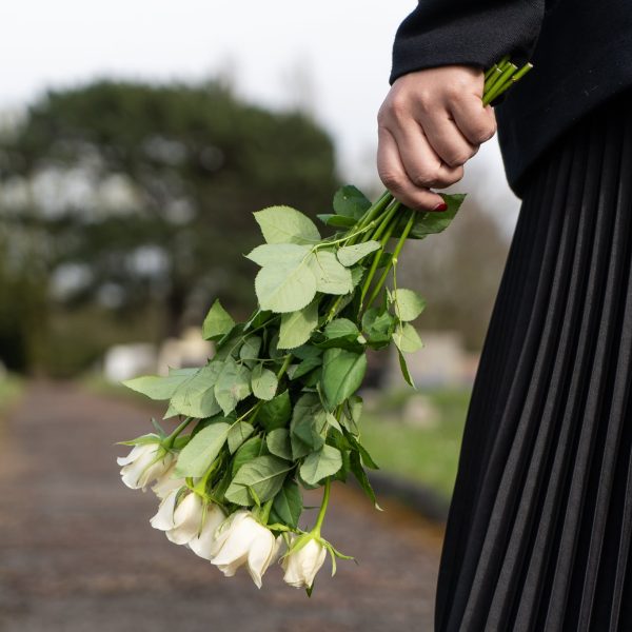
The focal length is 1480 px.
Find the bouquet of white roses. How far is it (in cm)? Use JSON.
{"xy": [288, 384], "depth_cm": 99.3}
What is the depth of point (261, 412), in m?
0.98
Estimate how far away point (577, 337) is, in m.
0.94
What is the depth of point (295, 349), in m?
0.99
